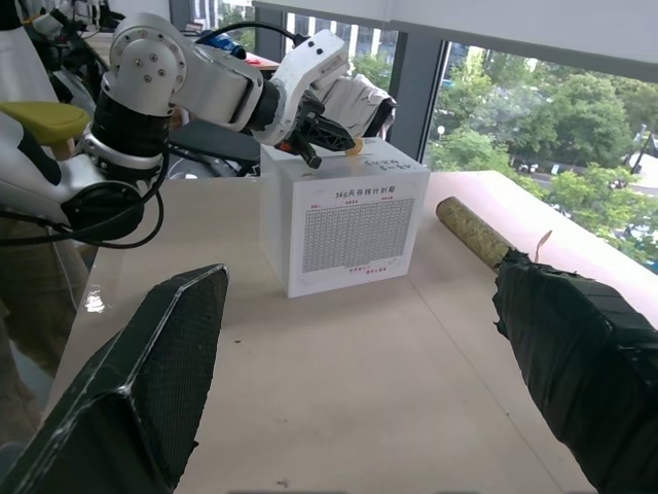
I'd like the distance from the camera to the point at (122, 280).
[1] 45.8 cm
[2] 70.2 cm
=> 1
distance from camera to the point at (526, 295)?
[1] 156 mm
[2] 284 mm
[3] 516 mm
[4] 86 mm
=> 4
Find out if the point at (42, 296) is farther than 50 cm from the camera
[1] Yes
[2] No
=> 1
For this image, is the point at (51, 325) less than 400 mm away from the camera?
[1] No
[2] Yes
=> 1
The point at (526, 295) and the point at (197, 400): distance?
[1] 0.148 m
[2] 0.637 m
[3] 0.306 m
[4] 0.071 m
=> 4
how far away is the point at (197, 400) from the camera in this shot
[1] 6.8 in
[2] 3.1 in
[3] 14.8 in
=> 2
